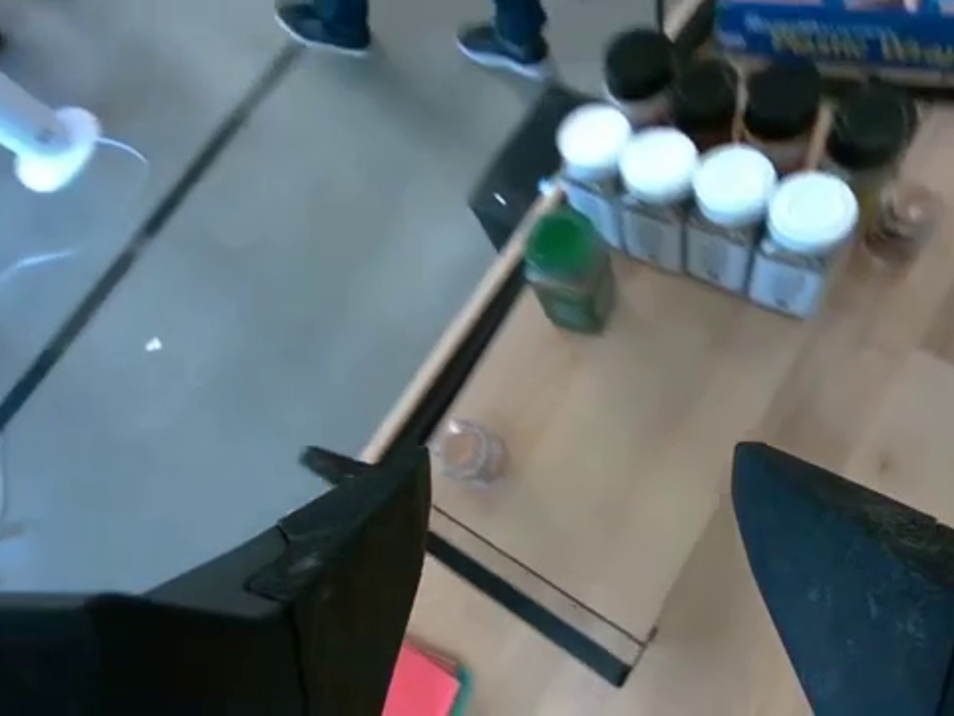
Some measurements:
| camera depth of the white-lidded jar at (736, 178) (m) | 0.365 |
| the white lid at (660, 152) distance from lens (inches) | 15.0 |
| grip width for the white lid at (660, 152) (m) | 0.044 |
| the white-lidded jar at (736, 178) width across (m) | 0.040 |
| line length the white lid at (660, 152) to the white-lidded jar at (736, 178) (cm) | 4.7 |
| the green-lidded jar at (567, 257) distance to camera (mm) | 377 |
